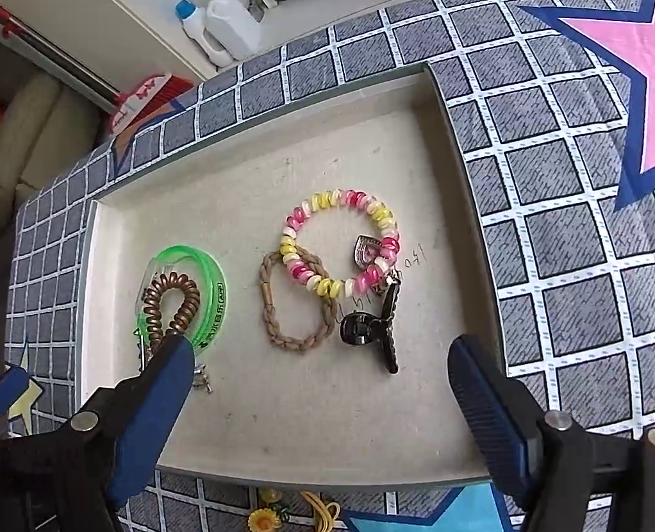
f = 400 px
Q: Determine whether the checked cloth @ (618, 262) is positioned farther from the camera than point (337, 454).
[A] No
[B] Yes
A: [A]
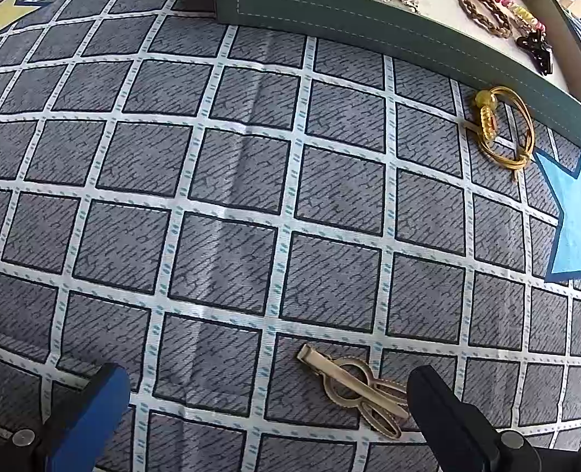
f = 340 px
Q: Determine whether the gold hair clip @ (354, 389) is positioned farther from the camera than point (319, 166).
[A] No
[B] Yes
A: [A]
